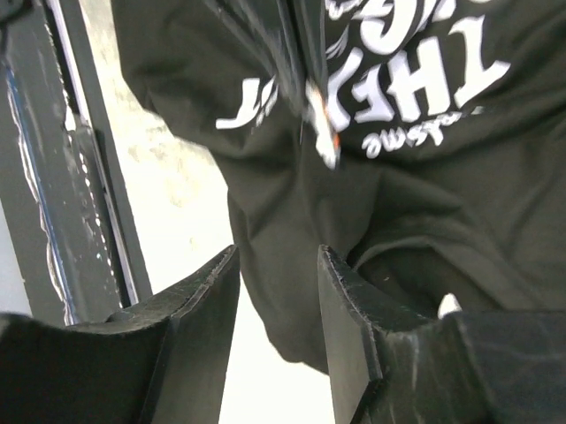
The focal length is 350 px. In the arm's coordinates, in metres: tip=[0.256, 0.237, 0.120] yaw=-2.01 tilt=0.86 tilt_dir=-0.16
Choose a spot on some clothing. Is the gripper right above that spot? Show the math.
Clothing: pixel (443, 202)
Going straight down, the gripper lands at: (315, 234)
Gap right in the picture: about 0.074 m
Gap up in the picture: about 0.019 m
Picture right, in the arm's axes = (cos(yaw), sin(yaw)) = (cos(-2.01), sin(-2.01)) = (-0.425, -0.905)
Picture up, in the arm's axes = (-sin(yaw), cos(yaw)) = (0.905, -0.425)
Move = gap right * picture right + gap up * picture up = 0.074 * (-0.425, -0.905) + 0.019 * (0.905, -0.425) = (-0.014, -0.075) m
Goal = tip + move = (0.256, 0.237) + (-0.014, -0.075) = (0.242, 0.162) m
Length of the move = sqrt((-0.014)^2 + (-0.075)^2) = 0.076 m
Lined up (within 0.02 m)? 0.076 >= 0.02, so no
